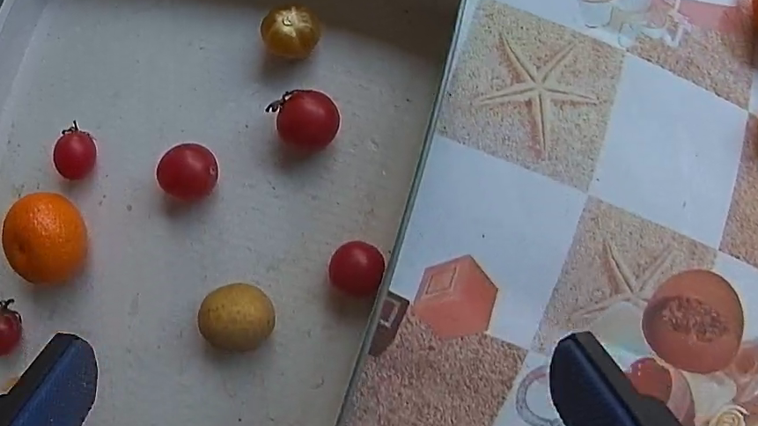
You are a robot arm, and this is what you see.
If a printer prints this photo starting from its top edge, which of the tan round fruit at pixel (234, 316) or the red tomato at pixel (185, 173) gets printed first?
the red tomato
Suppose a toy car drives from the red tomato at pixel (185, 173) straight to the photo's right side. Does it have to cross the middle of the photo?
yes
